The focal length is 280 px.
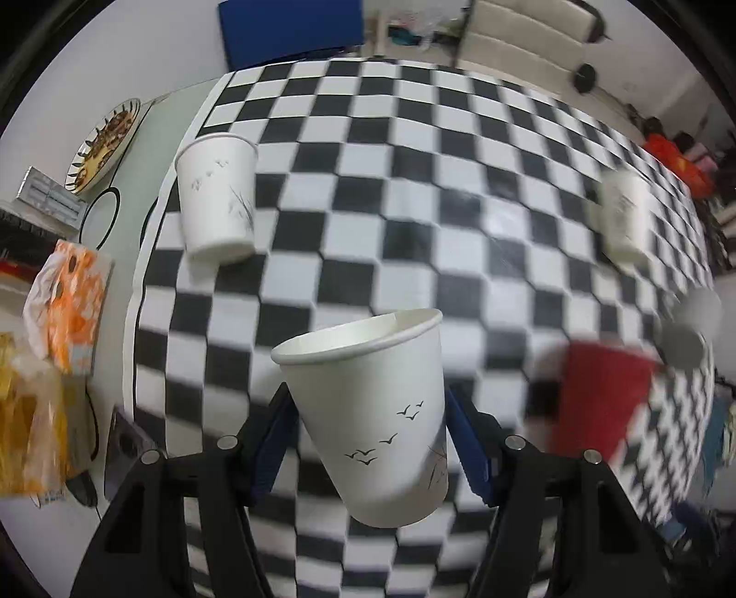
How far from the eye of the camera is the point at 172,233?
0.724 ft

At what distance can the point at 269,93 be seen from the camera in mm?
250

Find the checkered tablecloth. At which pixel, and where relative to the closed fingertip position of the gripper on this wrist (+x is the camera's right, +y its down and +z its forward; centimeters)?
[414, 184], offset (3.9, -14.8, 10.0)

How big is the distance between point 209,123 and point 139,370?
28.7 cm

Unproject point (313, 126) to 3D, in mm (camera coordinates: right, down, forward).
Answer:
(-59, -190, 240)

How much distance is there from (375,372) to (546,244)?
235mm

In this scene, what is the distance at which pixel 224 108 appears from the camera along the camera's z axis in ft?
0.810

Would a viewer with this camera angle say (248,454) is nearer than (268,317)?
Yes

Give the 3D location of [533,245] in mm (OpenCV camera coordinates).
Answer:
(151, -61, 225)

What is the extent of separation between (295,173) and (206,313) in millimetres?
147

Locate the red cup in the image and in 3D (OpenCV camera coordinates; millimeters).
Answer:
[598, 405], at (173, 71, 154)

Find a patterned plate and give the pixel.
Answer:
(103,142)

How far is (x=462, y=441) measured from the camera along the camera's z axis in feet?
0.294

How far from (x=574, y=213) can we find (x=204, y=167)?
0.359 m

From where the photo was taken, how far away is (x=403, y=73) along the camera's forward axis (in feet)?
0.858

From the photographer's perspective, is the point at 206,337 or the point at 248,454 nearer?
the point at 248,454

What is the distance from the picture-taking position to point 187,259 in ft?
0.711

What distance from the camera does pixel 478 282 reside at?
0.218 metres

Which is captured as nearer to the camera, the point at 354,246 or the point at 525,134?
the point at 354,246

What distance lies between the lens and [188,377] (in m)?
0.201
